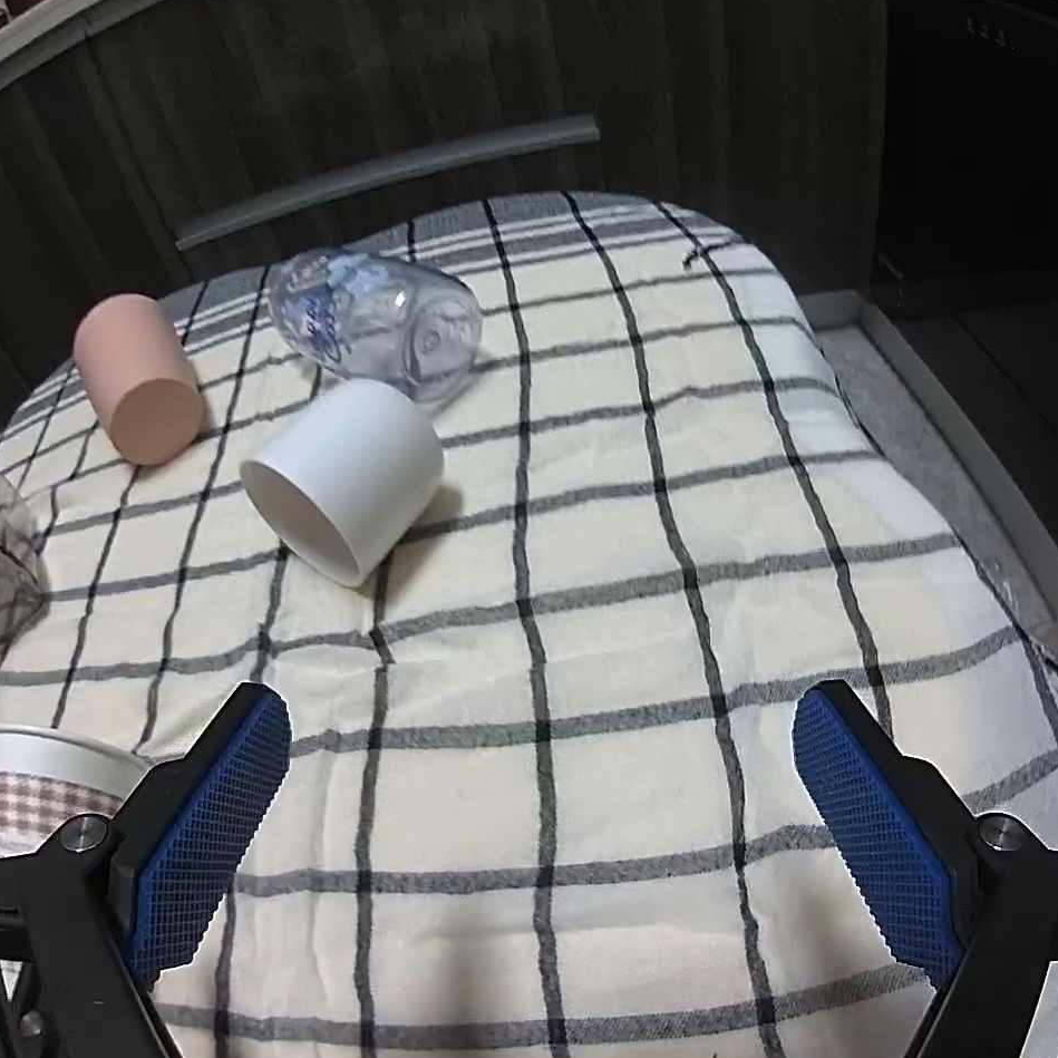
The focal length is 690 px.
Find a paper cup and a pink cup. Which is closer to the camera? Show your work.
Paper cup: pixel (353, 467), depth: about 24.7 cm
Pink cup: pixel (130, 361), depth: about 33.5 cm
Comparison: 24.7 < 33.5
Closer: paper cup
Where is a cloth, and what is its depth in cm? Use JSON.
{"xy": [545, 915], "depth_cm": 18.0}
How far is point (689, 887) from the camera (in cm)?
17.8
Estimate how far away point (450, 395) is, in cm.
35.3
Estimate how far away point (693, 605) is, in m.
0.245
